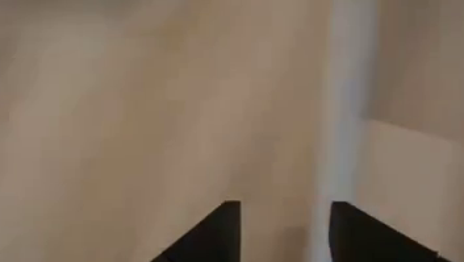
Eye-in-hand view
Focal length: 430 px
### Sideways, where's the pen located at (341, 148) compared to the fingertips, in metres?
0.024 to the right

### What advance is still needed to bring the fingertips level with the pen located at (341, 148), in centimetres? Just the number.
6.4

